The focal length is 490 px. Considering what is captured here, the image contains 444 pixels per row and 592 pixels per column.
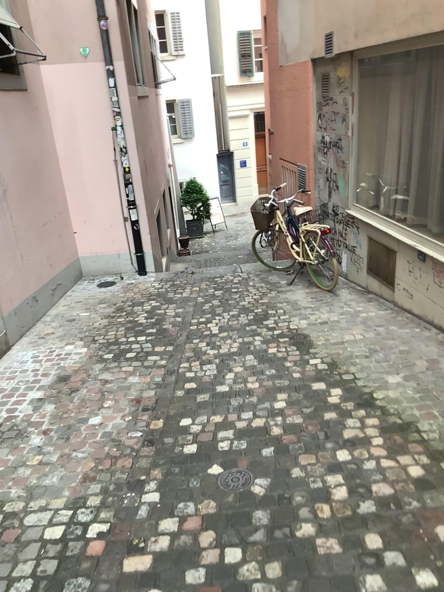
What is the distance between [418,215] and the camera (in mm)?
4543

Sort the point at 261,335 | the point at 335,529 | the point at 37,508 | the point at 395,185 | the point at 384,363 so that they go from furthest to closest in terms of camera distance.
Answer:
the point at 395,185 → the point at 261,335 → the point at 384,363 → the point at 37,508 → the point at 335,529

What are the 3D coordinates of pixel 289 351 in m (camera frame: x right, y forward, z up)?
(0.56, 4.05, -0.51)

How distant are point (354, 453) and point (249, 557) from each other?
2.84ft

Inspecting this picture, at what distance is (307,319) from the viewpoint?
4.71 meters

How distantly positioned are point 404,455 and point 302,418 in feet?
2.15

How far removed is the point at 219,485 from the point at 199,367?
4.96 ft

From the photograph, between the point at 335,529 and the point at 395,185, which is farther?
the point at 395,185

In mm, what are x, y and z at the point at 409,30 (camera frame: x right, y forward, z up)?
(1489, 3883, 2052)

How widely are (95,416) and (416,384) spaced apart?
2166 millimetres

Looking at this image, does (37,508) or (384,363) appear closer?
(37,508)

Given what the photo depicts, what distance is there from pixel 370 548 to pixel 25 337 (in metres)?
4.01

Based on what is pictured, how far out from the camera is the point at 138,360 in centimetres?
417

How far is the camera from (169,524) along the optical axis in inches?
89.0

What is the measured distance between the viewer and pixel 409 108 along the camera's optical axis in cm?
454

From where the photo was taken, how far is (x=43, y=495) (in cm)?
256

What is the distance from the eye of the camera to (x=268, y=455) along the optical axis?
2.69 metres

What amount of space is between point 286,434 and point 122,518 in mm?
1029

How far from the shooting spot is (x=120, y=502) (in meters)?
2.45

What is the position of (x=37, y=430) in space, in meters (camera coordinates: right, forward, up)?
(-1.20, 3.21, -0.92)

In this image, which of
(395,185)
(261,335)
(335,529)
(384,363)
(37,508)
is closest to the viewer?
(335,529)

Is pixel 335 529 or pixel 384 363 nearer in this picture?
pixel 335 529

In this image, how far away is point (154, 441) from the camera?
9.70ft
